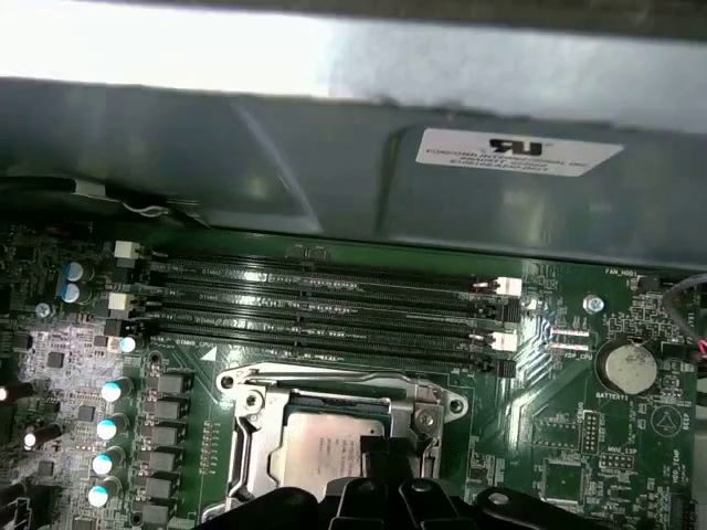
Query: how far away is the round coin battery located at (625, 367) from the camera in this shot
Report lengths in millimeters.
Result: ~170 mm
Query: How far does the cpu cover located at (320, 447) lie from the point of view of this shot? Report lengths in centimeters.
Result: ~17.0 cm
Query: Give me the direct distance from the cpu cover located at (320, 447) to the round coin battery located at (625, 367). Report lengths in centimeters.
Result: ~12.3 cm
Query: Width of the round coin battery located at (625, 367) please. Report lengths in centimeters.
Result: ~2.2 cm
